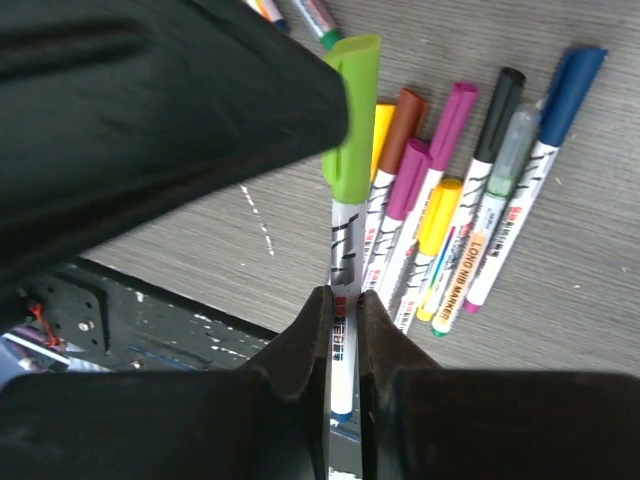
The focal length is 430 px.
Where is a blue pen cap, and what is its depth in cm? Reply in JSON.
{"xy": [583, 60], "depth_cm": 17.5}
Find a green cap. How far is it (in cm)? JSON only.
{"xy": [353, 57], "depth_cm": 9.9}
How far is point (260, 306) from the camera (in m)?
0.304
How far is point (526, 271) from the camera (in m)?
0.232
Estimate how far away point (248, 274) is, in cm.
29.5
